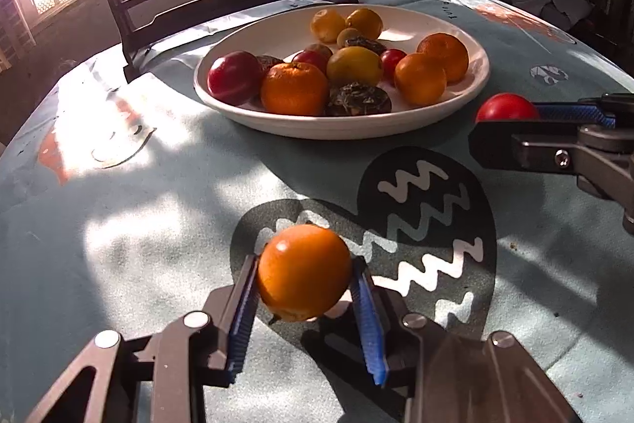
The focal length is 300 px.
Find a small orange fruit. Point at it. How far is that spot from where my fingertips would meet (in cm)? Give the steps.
Where the fingertips would meet: at (303, 264), depth: about 13.1 cm
Small orange fruit: at (305, 265), depth: about 10.3 cm
Ahead = object depth - fingertip depth = 10.3 - 13.1 = -2.8 cm
Right of the fingertips: about 0.1 cm
Down from the fingertips: about -0.7 cm
Distance = sqrt(ahead^2 + right^2 + down^2) = sqrt((-2.8)^2 + 0.1^2 + (-0.7)^2) = 2.9 cm
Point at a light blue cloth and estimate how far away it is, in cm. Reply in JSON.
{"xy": [124, 248], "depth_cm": 16.3}
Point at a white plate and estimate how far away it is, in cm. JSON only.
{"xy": [283, 34], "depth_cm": 31.5}
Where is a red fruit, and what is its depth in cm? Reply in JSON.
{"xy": [236, 74], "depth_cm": 19.1}
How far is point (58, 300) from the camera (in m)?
0.138
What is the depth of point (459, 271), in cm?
13.0
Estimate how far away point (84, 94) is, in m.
0.358
